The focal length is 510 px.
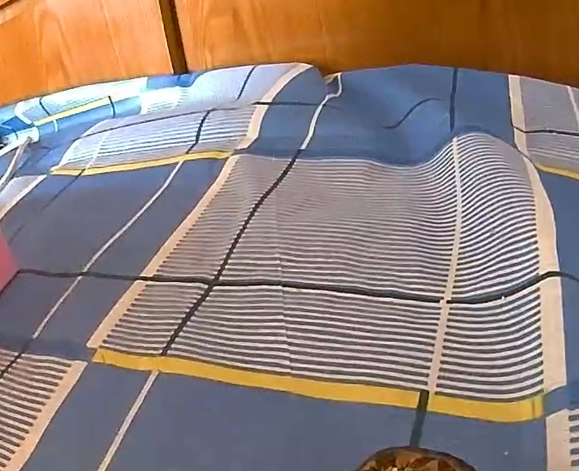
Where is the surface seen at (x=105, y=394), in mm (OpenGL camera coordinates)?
(-67, -51, -167)

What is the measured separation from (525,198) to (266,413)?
0.131 metres

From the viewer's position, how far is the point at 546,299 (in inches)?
5.77

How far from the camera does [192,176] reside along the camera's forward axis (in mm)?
297

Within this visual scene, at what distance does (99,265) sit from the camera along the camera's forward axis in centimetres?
24.1

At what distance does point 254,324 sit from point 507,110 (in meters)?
0.215

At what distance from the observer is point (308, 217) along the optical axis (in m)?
0.234

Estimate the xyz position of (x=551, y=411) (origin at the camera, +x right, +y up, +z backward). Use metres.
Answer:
(0.070, -0.046, -0.119)

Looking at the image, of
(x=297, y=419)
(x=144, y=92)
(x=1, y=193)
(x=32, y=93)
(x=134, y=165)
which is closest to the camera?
(x=297, y=419)

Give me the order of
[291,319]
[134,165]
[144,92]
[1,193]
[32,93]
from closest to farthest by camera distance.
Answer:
[291,319] < [134,165] < [1,193] < [144,92] < [32,93]

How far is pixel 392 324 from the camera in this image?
0.168m

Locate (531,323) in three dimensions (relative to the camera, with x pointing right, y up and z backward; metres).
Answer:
(0.074, -0.025, -0.144)

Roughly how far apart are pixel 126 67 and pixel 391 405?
1.474 ft

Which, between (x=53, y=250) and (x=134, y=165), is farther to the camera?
(x=134, y=165)

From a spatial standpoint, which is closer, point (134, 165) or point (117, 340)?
point (117, 340)

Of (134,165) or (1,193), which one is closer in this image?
(134,165)

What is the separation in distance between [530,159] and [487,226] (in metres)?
0.083

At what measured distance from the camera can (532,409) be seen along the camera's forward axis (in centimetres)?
12.3

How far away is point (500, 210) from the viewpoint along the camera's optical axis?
19.5cm

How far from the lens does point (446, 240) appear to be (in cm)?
20.0

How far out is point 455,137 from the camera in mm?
246

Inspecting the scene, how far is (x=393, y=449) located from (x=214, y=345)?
86 mm

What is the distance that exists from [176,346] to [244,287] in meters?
0.037
